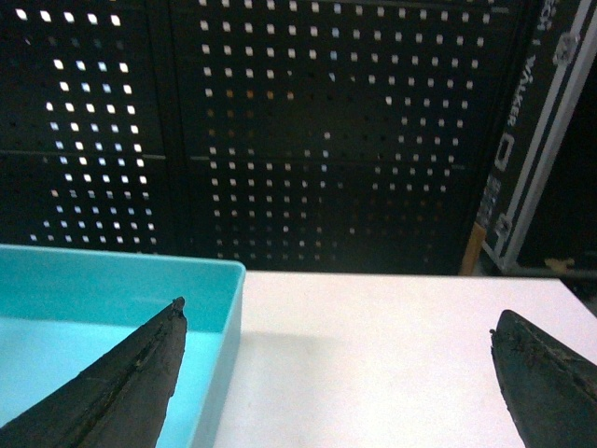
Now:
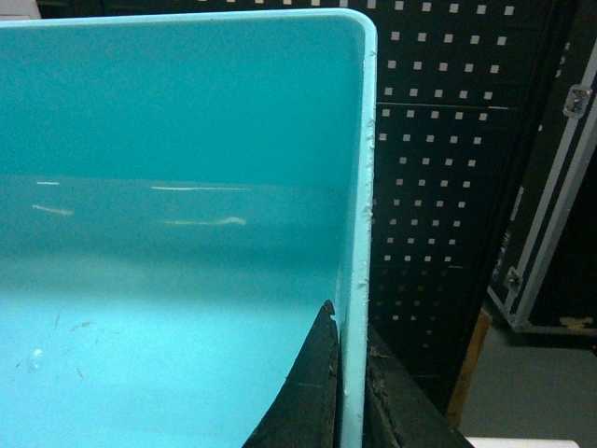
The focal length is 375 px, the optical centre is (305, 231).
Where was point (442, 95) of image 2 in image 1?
out of view
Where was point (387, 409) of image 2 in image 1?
on the gripper
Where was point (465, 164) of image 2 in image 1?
[469, 66]
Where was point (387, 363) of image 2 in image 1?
on the gripper
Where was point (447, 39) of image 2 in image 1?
out of view
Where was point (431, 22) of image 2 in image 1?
out of view
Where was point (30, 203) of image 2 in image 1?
out of view
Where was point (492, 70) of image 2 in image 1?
out of view
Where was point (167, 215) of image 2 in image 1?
out of view
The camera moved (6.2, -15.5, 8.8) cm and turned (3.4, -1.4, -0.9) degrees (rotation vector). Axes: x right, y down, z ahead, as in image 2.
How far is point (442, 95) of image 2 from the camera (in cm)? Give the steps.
In image 1: out of view, so can't triangulate
Estimated depth ≈ 57.5 cm
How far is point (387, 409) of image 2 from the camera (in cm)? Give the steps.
In image 1: it moves with the camera, so can't triangulate
Estimated depth ≈ 6.6 cm
